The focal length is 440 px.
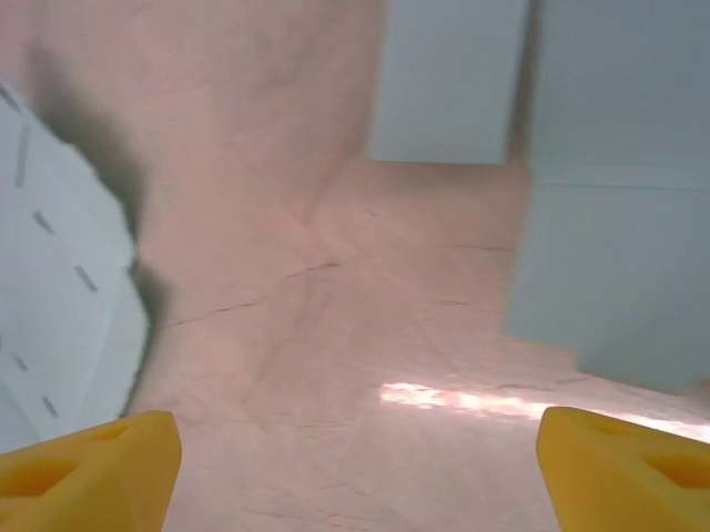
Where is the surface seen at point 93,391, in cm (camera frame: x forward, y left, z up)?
(27.2, 16.1, -7.8)

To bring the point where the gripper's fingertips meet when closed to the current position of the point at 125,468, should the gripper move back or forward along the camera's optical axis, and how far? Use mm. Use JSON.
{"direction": "back", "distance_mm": 19}

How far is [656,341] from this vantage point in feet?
0.335

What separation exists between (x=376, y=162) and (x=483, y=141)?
3.2cm

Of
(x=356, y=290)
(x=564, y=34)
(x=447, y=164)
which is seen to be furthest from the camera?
(x=356, y=290)

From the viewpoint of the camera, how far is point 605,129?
9.7 cm

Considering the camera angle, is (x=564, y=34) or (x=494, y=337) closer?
(x=564, y=34)

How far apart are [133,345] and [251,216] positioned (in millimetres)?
108

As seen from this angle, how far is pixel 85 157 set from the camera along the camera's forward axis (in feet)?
0.692

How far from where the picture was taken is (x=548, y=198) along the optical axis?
10.7cm

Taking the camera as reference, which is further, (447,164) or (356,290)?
(356,290)

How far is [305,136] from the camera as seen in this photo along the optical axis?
140mm

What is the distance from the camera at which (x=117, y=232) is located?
0.697ft

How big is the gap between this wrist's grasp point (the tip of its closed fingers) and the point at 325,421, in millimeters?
81

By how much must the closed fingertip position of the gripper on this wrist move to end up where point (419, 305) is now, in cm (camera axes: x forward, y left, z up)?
(4.1, -2.0, 2.3)

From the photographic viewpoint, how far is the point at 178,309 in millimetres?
202

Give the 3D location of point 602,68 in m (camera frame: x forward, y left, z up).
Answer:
(0.094, -0.055, 0.044)

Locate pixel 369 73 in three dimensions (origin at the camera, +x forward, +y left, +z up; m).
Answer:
(0.123, -0.006, 0.055)

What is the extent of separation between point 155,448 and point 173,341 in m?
0.135

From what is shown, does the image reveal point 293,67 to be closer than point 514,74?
No

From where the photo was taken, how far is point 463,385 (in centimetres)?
13.3

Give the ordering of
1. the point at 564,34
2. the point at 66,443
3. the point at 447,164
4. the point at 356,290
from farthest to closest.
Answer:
the point at 356,290 → the point at 447,164 → the point at 564,34 → the point at 66,443

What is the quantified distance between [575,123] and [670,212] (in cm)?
2.8

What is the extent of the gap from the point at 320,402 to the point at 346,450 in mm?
21

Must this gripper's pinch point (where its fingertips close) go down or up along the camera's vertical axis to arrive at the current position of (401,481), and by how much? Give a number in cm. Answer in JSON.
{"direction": "down", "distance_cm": 4.2}

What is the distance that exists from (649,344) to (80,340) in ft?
0.943

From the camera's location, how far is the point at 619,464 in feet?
0.217
